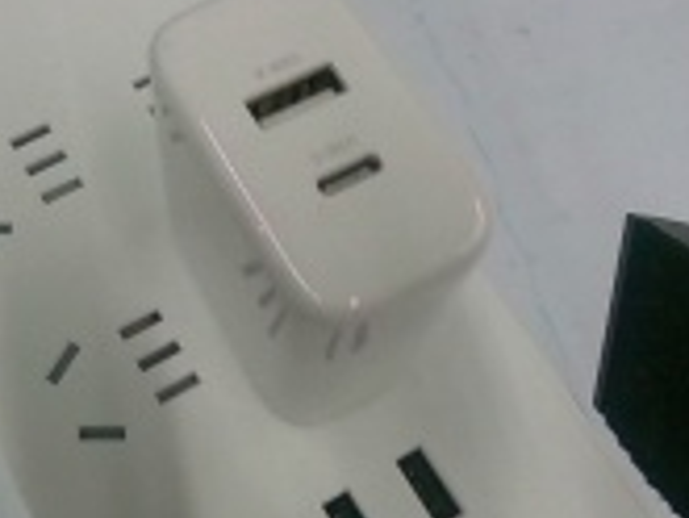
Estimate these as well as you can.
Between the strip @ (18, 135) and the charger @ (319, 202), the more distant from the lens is the strip.
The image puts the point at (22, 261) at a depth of 15.1 cm.
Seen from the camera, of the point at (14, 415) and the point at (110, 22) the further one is the point at (110, 22).
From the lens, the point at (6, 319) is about 14.6 cm away.
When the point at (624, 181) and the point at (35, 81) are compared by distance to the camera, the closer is the point at (35, 81).
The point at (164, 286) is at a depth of 15.3 cm.
